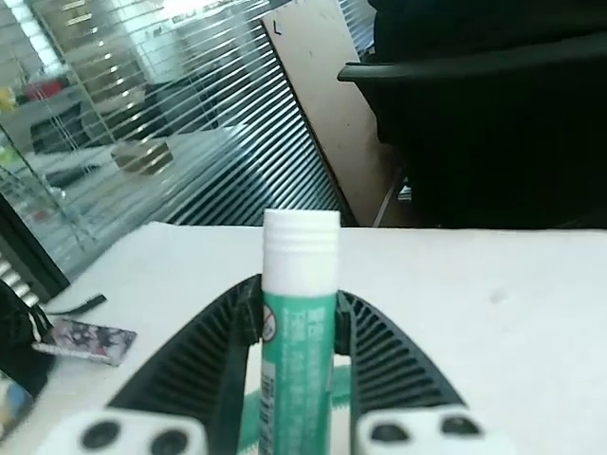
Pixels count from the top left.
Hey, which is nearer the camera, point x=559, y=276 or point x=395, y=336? point x=395, y=336
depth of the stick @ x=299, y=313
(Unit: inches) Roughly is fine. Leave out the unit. 5
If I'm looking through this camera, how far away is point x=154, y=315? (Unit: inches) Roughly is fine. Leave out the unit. 18
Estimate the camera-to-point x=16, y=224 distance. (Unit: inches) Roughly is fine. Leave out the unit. 24
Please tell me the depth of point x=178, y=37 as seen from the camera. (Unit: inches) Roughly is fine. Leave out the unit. 34
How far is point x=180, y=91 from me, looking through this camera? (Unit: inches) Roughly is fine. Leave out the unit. 34
